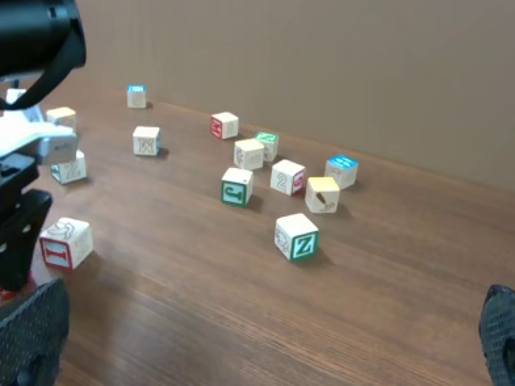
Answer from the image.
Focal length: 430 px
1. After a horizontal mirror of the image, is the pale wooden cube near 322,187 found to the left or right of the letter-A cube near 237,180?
Left
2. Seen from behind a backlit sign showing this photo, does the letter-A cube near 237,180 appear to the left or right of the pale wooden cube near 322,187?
Right
